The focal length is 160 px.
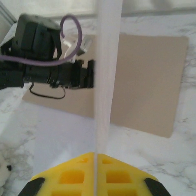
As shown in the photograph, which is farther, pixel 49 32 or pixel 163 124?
pixel 163 124

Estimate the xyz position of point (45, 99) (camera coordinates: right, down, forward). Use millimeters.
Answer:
(-177, 5, 538)

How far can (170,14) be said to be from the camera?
0.532m

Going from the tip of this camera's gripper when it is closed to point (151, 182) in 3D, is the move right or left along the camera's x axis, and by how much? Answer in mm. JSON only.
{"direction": "right", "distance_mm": 22}

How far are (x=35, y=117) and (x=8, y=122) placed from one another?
109 mm

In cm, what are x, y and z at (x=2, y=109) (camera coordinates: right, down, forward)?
(-35.2, 4.3, 58.1)

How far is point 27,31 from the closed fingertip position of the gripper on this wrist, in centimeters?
24.4

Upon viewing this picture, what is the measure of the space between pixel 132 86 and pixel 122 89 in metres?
0.028

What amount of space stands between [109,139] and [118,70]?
21.1 cm

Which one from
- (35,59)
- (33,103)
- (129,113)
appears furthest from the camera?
(33,103)

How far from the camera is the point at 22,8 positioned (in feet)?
2.494

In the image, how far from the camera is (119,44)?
0.541 m

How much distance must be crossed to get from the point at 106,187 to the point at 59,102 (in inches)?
18.63

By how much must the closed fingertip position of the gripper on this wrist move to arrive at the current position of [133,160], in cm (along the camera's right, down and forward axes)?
(8.5, 11.1, 28.4)

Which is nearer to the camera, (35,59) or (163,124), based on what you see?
(35,59)

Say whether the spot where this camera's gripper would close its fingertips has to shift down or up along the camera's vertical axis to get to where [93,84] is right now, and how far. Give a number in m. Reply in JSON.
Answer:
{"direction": "up", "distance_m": 0.066}

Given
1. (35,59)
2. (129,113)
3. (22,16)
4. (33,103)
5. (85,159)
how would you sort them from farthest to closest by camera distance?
(33,103) > (129,113) > (35,59) > (22,16) > (85,159)

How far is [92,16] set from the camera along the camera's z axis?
64.9cm

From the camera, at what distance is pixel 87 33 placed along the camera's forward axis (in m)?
0.615

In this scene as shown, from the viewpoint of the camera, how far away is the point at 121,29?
56.8 centimetres

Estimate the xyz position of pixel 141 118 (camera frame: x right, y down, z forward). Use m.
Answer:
(0.111, 0.054, 0.413)

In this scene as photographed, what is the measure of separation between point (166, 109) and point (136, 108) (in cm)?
7.4

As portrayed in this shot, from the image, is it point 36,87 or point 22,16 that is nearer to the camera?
point 22,16

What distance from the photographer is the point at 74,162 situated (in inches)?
3.06

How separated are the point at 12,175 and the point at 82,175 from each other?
19.43 inches

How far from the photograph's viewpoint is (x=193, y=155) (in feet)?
1.134

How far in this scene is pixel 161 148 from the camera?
1.216 ft
